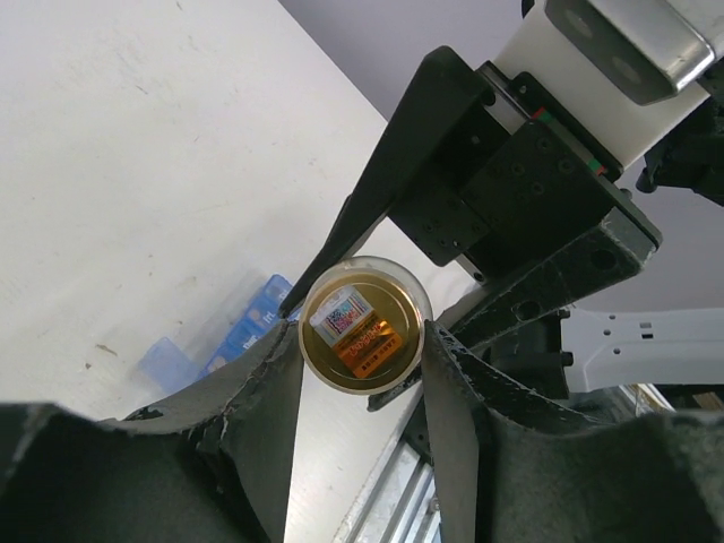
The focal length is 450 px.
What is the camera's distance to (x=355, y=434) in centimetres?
40.9

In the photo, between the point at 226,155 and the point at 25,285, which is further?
the point at 226,155

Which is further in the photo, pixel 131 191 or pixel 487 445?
pixel 131 191

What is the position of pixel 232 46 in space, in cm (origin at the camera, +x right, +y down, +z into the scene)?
(-15.6, -27.6, 52.9)

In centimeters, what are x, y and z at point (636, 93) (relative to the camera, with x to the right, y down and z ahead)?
(7.6, -5.1, 12.2)

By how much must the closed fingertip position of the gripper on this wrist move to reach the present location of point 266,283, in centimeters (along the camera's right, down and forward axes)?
(-9.2, -1.1, 27.3)

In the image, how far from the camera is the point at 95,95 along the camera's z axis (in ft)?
1.324

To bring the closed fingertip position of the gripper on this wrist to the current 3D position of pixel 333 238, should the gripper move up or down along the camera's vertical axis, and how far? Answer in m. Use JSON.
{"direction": "up", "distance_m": 0.033}

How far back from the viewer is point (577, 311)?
397 millimetres

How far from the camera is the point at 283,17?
0.609 m

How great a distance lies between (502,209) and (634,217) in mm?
47

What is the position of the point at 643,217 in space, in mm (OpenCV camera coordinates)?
(92, -19, 145)

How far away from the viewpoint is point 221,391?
0.276 feet

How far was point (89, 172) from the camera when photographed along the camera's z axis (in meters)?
0.372

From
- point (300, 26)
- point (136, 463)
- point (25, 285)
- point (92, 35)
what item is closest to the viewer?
point (136, 463)

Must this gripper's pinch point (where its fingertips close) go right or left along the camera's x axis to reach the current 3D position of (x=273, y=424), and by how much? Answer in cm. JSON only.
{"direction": "left", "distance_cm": 1.9}

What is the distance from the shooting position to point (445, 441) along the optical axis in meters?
0.096

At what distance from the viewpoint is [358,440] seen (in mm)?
408

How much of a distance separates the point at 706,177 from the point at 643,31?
0.138 metres

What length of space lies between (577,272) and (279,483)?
4.58 inches

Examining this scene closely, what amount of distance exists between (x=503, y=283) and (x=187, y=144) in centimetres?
37.6

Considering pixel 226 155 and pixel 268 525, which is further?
pixel 226 155

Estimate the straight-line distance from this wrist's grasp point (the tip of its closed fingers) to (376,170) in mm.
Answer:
62

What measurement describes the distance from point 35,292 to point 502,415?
35.5 centimetres

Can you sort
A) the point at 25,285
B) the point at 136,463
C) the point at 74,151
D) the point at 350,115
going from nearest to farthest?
the point at 136,463 → the point at 25,285 → the point at 74,151 → the point at 350,115

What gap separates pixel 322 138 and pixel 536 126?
43.8 centimetres

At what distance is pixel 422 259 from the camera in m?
0.563
